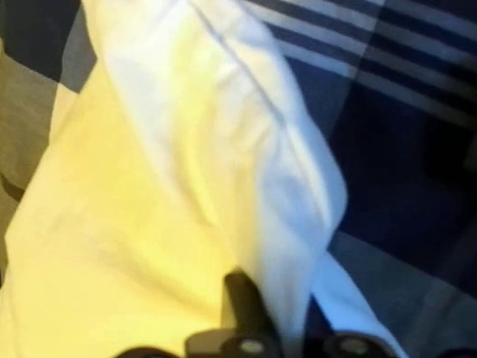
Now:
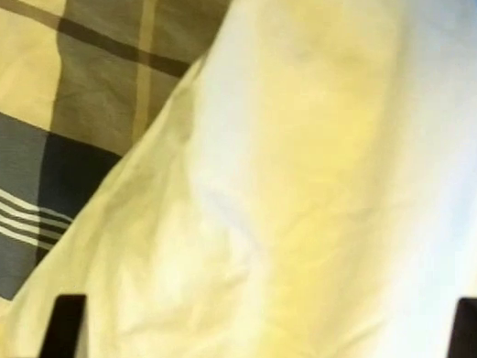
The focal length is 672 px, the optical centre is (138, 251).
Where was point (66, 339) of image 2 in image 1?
on the gripper
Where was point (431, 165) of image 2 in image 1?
out of view
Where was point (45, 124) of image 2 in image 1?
out of view
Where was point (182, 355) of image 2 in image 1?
out of view
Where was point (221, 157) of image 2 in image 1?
out of view
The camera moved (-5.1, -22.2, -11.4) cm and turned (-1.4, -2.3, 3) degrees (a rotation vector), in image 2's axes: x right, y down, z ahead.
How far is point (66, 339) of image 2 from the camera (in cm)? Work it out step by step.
Same point in image 1: it moves with the camera, so can't triangulate
Estimated depth ≈ 13.4 cm
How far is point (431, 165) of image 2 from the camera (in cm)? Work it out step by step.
Same point in image 1: out of view, so can't triangulate
Estimated depth ≈ 26.4 cm
